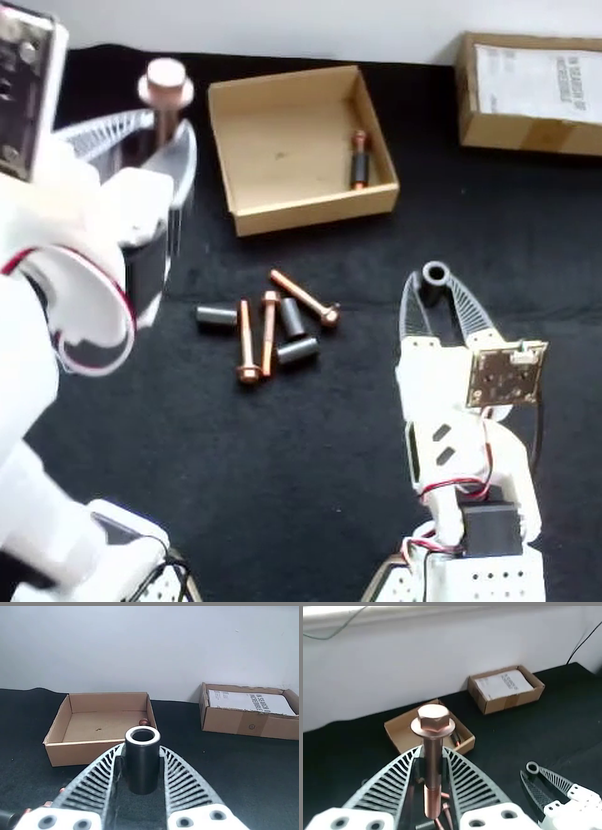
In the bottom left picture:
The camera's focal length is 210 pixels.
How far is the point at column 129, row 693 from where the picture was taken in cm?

41.9

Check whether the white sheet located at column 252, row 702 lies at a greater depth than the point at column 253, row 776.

Yes.

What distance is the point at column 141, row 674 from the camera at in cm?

47.6

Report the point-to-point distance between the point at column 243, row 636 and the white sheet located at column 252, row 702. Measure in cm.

12.9

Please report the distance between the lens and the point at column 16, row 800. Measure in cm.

26.3

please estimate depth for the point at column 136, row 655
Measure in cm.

45.5

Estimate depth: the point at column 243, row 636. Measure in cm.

41.5

